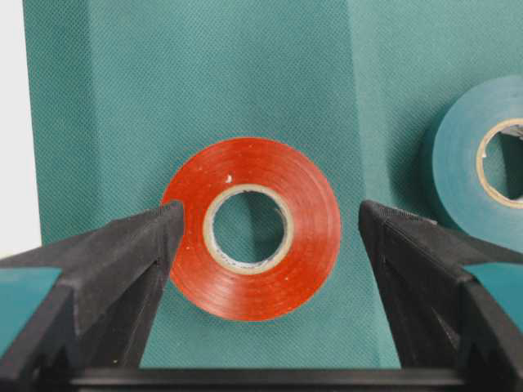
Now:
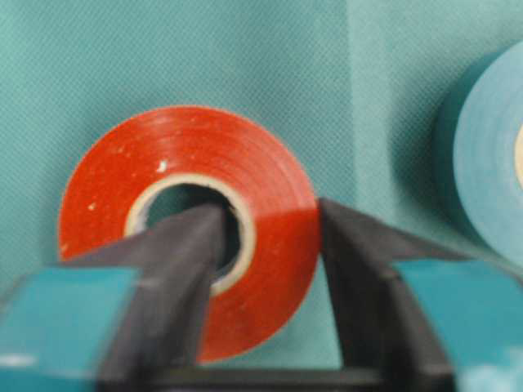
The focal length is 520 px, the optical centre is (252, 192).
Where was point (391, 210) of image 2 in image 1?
hidden
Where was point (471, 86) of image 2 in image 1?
[442, 118]
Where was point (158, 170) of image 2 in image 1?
[226, 181]
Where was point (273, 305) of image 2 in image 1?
[309, 277]
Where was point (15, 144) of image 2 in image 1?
[122, 169]
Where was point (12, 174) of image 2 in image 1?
[120, 190]
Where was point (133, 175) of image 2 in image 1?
[209, 185]
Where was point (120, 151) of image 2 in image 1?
[200, 169]
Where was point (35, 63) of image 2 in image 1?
[137, 113]
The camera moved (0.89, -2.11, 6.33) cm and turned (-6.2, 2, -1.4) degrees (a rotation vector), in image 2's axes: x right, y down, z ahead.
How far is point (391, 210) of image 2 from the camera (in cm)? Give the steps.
In image 1: hidden, so can't triangulate
Depth ≈ 16.8 cm
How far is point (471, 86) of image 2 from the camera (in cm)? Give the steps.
In image 1: (442, 118)
Lens distortion: small
With the camera's turn undone = (442, 118) rotated by (6.2, -2, 1.4) degrees = (428, 65)
Parallax in x = 428 − 471 = -43 px
Pixels from centre = 428 − 252 = 176 px
Depth = (focal length × move right − pixels from centre × move ahead) / parallax = (520 × 0.89 − 176 × 6.33) / (-43) = (462.8 − 1114.08) / (-43) = -651.28 / (-43) = 15.1 cm
